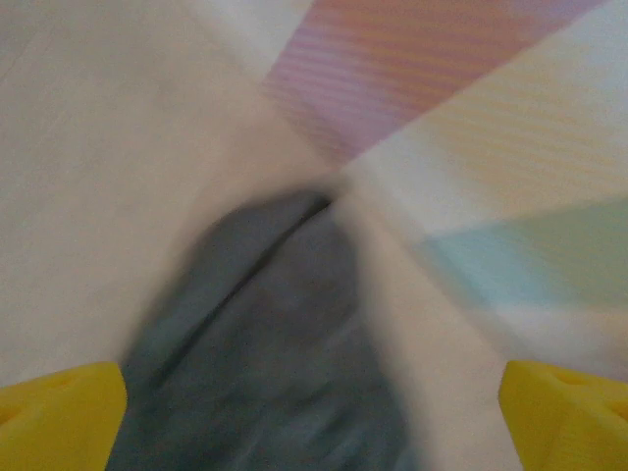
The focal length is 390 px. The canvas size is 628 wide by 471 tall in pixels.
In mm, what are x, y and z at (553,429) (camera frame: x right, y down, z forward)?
(48, 38, 75)

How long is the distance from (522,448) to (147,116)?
0.828ft

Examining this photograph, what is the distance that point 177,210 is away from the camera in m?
0.245

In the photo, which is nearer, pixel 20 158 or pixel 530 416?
pixel 530 416

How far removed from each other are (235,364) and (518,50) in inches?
9.03

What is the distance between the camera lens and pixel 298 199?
0.920 ft

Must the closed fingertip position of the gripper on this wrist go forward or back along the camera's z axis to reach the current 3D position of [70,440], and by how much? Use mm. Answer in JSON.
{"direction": "back", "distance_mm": 18}

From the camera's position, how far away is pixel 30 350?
0.205 metres

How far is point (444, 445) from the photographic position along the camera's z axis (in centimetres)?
30.5

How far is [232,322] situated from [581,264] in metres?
0.222

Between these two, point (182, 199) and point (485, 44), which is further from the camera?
point (182, 199)

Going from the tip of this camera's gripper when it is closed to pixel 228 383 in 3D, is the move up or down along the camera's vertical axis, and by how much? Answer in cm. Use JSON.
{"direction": "down", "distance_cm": 5.8}

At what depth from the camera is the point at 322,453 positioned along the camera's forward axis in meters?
0.262

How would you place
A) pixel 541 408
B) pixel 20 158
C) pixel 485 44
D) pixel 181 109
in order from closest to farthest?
pixel 541 408 → pixel 485 44 → pixel 20 158 → pixel 181 109

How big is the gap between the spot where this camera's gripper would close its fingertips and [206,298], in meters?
0.166

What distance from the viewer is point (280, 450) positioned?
251 millimetres

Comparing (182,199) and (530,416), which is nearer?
(530,416)

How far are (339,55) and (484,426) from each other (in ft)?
1.033

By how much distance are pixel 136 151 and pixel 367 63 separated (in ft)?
0.493

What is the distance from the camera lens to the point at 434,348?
313 millimetres

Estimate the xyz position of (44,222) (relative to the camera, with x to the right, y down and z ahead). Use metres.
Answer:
(-0.149, -0.008, 0.215)

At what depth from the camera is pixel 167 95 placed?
25.1cm

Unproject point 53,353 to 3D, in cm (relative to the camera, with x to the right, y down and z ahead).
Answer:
(-14.0, 6.4, 20.9)

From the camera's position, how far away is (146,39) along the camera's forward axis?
251 millimetres

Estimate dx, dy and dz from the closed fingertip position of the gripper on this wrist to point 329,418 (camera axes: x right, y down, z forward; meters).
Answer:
(0.014, 0.091, 0.174)

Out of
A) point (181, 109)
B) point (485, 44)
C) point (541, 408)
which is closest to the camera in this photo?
point (541, 408)

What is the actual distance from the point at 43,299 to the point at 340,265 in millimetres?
187
